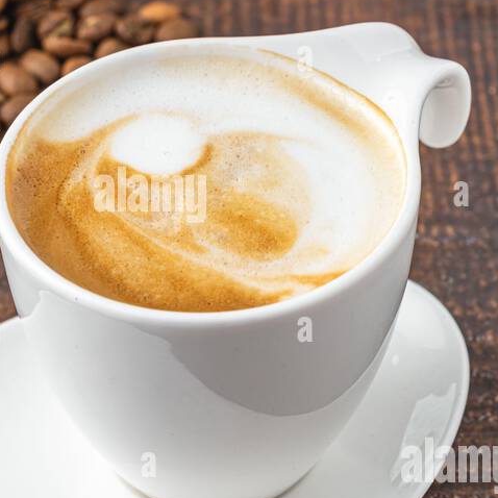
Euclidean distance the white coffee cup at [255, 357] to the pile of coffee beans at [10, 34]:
22 centimetres
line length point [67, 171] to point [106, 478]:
7 centimetres
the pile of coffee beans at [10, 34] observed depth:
66 centimetres
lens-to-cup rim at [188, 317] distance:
46 centimetres
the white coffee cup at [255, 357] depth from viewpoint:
47 centimetres
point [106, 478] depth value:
53 centimetres
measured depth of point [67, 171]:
51 centimetres
